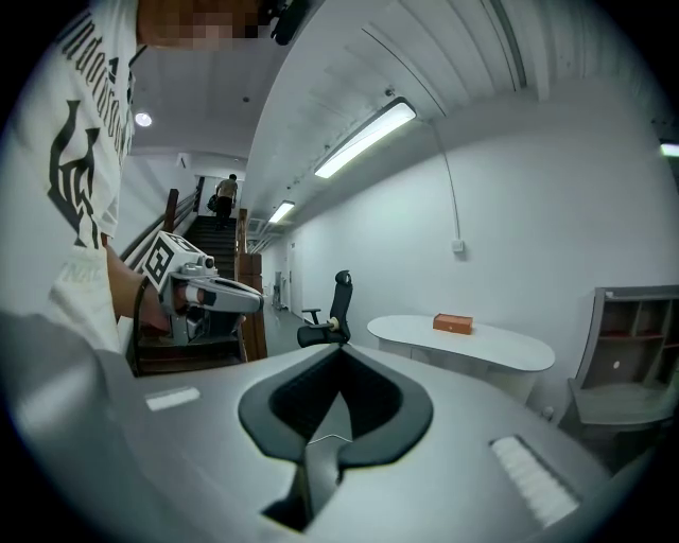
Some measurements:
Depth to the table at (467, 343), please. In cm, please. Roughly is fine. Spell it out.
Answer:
seventy-two centimetres
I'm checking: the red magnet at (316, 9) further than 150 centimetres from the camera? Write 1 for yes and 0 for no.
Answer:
no red magnet in this image
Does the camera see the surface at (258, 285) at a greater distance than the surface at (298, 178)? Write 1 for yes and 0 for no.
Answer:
0
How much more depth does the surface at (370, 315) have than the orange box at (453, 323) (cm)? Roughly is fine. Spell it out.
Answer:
ninety-nine centimetres
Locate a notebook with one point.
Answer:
not in the image
